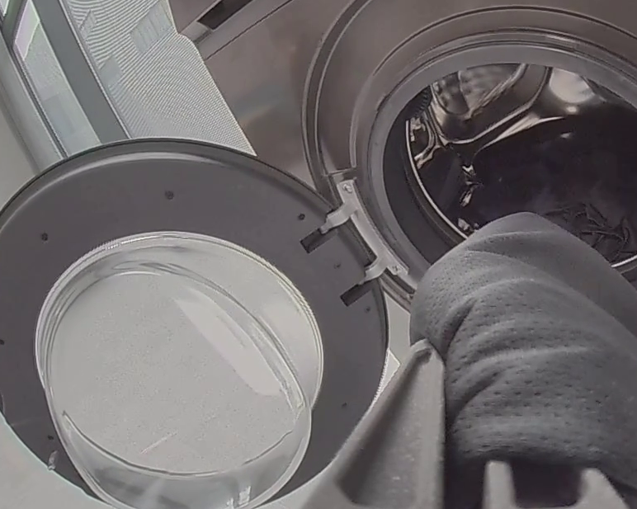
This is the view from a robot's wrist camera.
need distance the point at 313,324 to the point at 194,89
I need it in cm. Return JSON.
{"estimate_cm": 148.6}
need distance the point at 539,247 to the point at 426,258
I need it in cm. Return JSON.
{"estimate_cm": 35.1}
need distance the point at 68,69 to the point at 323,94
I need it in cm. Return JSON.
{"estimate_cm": 259.4}
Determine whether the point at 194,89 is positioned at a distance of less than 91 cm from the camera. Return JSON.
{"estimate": false}
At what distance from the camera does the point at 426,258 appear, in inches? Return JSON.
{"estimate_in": 18.2}
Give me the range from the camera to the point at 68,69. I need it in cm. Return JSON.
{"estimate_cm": 232.1}
